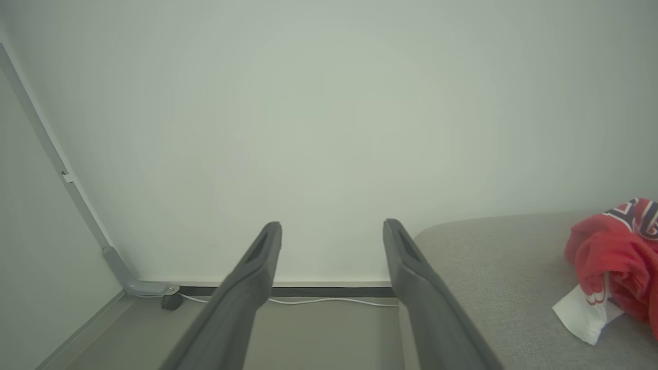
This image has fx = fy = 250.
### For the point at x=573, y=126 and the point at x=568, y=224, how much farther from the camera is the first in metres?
Roughly 0.11 m.

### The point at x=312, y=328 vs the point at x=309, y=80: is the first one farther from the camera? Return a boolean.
True

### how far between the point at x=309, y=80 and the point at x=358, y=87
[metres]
Roughly 0.11 m.

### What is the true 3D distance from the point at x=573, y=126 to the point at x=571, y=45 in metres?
Roughly 0.16 m.

